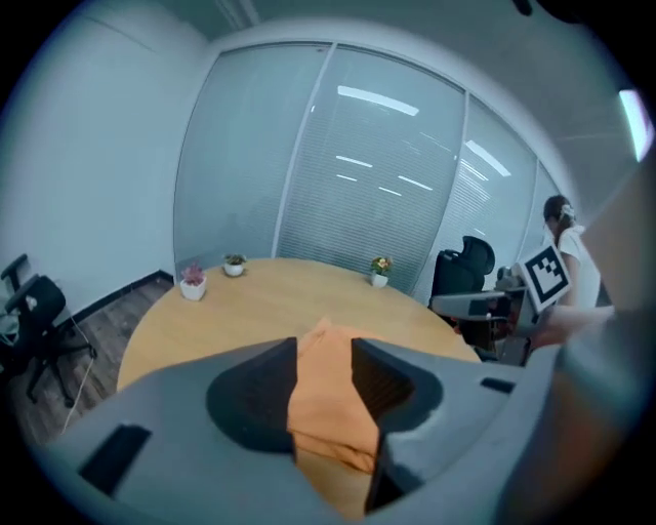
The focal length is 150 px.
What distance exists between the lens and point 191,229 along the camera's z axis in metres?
1.071

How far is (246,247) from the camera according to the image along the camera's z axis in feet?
3.559

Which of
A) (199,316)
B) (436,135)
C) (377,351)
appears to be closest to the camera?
(377,351)

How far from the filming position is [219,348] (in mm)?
236

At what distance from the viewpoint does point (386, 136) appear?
0.807 metres

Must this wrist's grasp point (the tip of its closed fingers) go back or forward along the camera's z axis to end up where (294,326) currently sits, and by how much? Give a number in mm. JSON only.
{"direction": "forward", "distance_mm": 248}

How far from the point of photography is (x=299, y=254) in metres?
1.095

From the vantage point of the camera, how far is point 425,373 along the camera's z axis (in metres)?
0.052

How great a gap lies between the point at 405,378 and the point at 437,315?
0.755 m

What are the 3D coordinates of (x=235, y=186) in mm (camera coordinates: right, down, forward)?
(-653, -551, 953)

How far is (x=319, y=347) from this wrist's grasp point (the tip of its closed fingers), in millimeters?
236

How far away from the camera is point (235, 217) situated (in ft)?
3.356

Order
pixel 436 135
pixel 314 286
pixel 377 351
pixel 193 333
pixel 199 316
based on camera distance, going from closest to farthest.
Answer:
pixel 377 351
pixel 193 333
pixel 199 316
pixel 314 286
pixel 436 135

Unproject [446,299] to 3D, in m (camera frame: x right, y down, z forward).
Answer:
(0.168, 0.052, 0.182)

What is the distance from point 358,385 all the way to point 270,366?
0.069m

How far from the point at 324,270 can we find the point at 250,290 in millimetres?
408

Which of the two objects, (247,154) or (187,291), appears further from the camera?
(247,154)

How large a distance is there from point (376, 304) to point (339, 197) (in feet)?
2.333

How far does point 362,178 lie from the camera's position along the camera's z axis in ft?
3.003

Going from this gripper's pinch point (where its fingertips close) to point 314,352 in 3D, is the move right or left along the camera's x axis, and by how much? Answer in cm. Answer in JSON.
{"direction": "left", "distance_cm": 3.3}

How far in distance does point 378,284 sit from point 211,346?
69.5 centimetres

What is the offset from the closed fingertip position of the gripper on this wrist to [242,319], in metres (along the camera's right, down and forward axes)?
(-0.204, 0.080, 0.215)

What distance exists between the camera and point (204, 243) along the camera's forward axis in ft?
3.609

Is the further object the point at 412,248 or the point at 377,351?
the point at 412,248

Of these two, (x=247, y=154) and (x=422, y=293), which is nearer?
(x=247, y=154)

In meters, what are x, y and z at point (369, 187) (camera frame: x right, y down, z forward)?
(0.282, -0.492, 0.929)

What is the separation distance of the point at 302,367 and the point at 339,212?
92.0 cm
